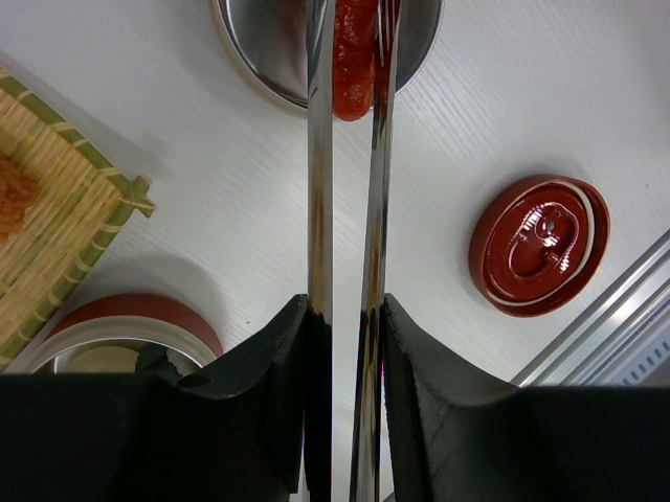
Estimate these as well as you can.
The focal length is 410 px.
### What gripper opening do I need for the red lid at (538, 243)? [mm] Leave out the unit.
116

